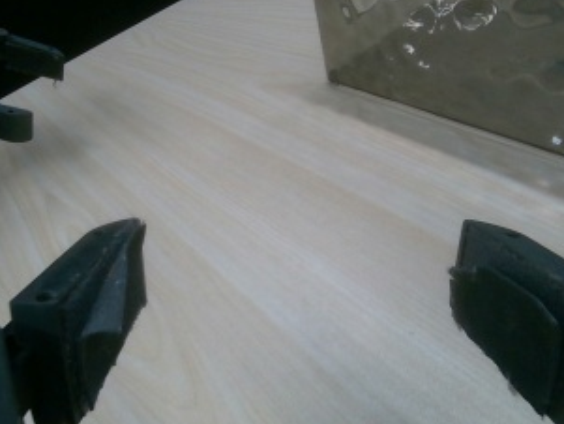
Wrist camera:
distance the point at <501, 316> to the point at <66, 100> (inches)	17.0
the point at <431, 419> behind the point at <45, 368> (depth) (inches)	3.1
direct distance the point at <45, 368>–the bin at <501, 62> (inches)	8.5
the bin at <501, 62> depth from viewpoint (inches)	7.7
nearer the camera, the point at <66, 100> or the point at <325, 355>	point at <325, 355>
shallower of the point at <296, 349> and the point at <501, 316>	point at <501, 316>
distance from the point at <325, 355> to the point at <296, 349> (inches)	0.5
